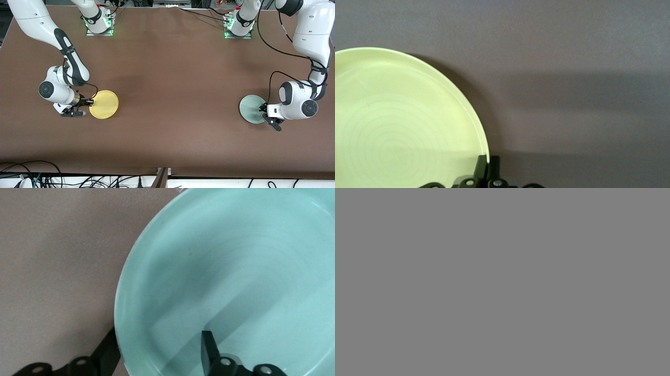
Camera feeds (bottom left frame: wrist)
* **the green plate located at x=244, y=263 side relative to gripper (left/right):** Right.
* **Wrist camera up/down from the gripper's centerline toward the green plate located at x=244, y=263:** Up.
* **camera-to-green plate located at x=244, y=263 distance:** 15.1 cm.
